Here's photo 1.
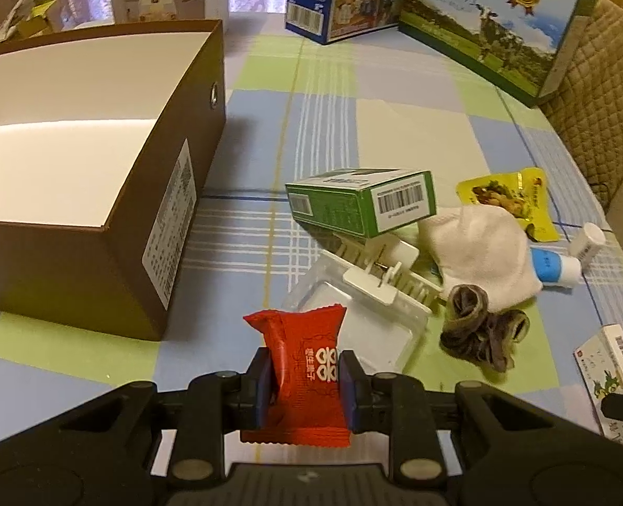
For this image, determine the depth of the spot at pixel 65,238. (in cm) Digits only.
14.8
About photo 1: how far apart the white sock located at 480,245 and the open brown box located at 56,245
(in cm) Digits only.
25.5
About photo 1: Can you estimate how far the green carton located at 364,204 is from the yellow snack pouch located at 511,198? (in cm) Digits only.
20.7
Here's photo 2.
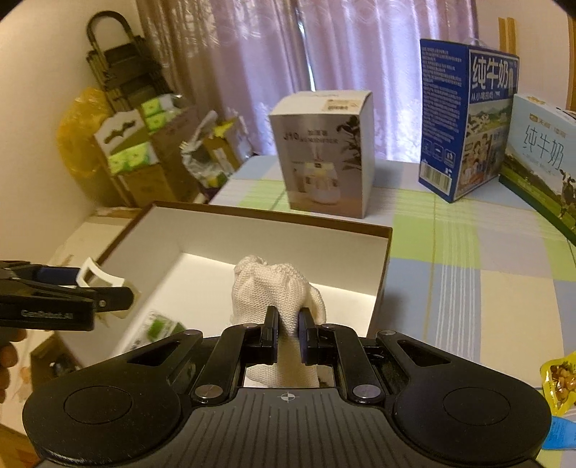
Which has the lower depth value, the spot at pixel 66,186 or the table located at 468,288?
table located at 468,288
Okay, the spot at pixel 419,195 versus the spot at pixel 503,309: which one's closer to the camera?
spot at pixel 503,309
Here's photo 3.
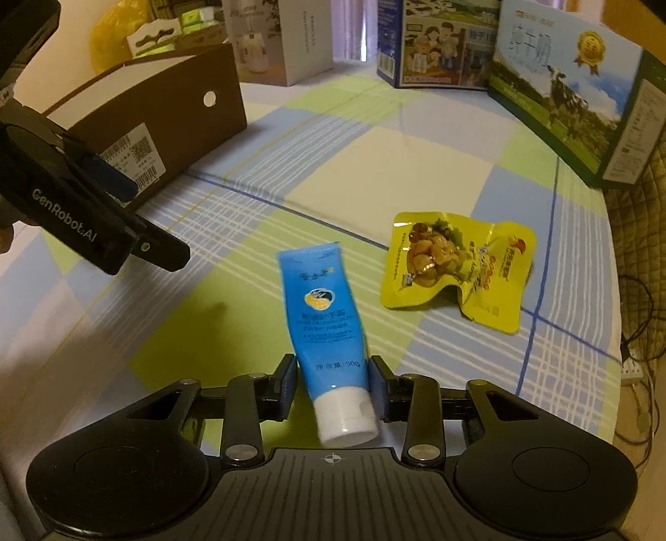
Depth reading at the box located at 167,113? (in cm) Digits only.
23.3
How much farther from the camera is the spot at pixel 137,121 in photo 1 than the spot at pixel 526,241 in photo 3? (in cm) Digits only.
18.0
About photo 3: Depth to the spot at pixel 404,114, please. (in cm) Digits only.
34.0
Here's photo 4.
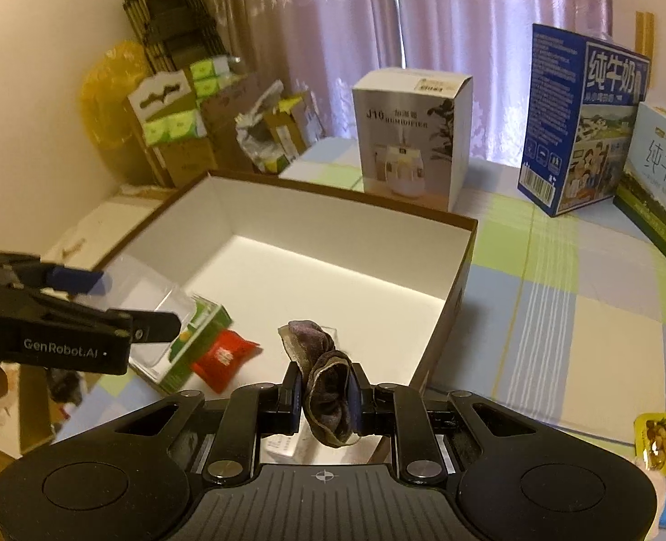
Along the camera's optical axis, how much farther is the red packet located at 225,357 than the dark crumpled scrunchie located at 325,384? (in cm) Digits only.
19.2
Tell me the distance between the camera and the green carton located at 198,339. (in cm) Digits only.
32.4
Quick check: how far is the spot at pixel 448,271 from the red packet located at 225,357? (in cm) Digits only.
23.0
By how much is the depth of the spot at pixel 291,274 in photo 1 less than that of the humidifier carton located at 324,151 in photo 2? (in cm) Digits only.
7.3
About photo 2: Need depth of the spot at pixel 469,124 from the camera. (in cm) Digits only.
30.1
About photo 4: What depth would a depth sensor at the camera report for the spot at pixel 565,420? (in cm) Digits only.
23.2
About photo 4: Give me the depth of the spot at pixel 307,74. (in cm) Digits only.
142.1
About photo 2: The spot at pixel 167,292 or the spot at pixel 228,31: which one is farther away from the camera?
spot at pixel 228,31
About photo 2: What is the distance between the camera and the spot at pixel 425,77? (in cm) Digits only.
31.3
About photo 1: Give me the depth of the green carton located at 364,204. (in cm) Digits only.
21.0
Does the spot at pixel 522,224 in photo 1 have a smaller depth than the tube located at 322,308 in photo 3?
no
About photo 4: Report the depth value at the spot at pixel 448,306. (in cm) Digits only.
21.7
